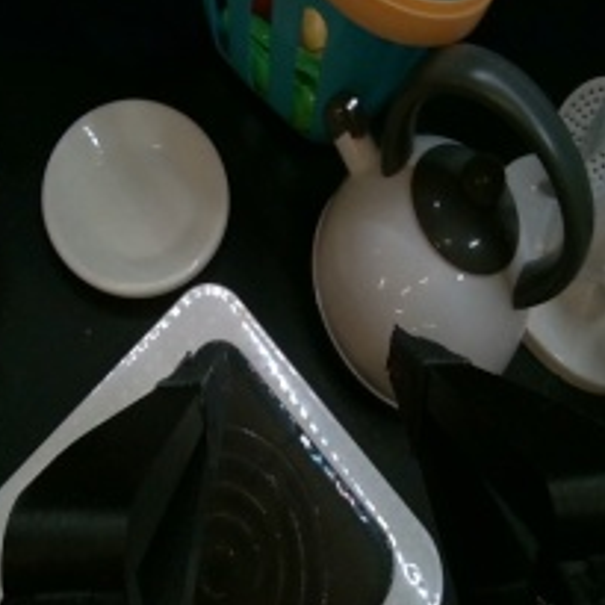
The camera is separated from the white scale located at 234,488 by 194 millimetres.
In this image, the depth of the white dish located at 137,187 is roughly 268 millimetres.
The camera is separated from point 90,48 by 301 millimetres.
